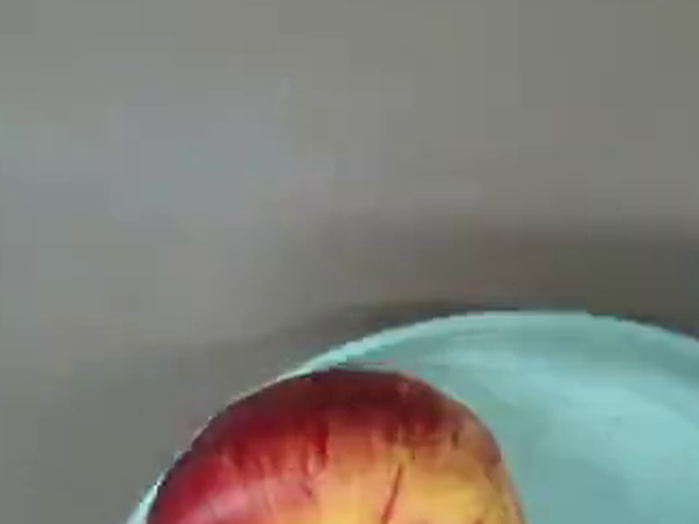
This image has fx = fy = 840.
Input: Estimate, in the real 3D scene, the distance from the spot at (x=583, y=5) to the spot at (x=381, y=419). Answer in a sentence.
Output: The spot at (x=381, y=419) lies at a distance from the spot at (x=583, y=5) of about 112 mm.
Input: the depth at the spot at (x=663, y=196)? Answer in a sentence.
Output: The range from the camera to the spot at (x=663, y=196) is 185 mm.
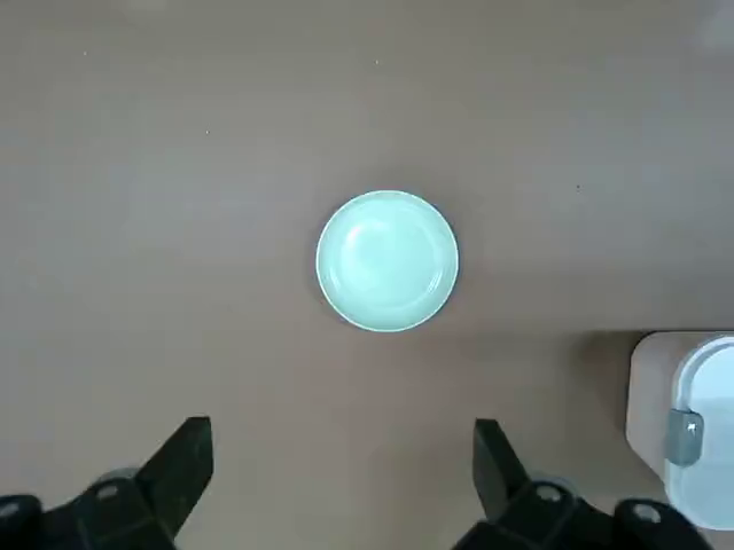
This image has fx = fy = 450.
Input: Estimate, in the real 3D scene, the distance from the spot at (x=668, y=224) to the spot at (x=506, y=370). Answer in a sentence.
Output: The spot at (x=506, y=370) lies at a distance from the spot at (x=668, y=224) of about 318 mm.
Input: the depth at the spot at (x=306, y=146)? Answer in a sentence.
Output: The range from the camera to the spot at (x=306, y=146) is 631 mm.
